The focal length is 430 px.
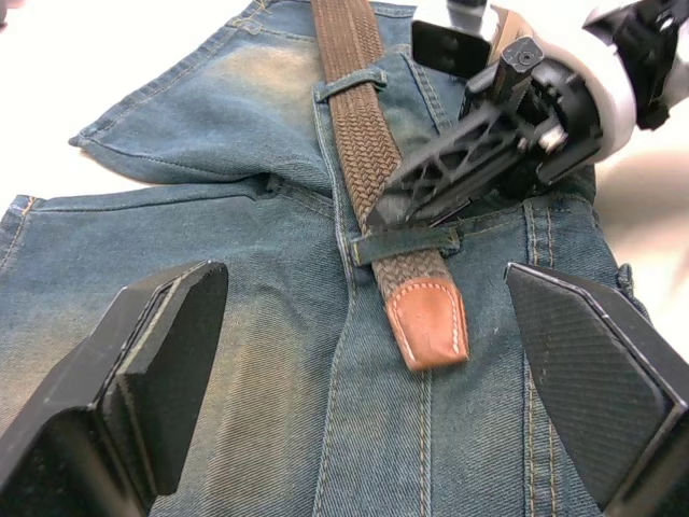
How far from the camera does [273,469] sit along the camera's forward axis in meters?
0.182

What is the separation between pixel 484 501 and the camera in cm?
15.7

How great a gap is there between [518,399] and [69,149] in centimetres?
33.2

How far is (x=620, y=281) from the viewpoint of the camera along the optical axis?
0.199m

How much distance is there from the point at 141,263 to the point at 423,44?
0.199 metres

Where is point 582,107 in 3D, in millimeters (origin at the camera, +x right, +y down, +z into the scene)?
(97, -61, 171)

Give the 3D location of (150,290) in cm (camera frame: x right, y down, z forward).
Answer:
(-3.4, 0.6, 7.3)

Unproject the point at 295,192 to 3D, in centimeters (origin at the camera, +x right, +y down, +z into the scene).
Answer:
(-2.9, -4.0, 25.7)

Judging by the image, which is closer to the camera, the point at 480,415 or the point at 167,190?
the point at 480,415

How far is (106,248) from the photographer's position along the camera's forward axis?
0.258 m

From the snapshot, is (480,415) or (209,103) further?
(209,103)

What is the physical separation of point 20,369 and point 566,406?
26.3cm

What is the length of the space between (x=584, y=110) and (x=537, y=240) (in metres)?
0.064

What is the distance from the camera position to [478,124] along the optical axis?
0.588 feet

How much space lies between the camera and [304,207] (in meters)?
0.251

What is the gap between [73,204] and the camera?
0.280 metres

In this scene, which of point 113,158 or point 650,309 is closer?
point 650,309

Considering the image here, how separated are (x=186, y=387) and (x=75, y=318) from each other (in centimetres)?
20.6

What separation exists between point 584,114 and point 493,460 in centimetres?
14.4

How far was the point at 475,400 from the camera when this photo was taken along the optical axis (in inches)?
7.10

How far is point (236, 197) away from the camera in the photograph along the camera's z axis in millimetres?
264
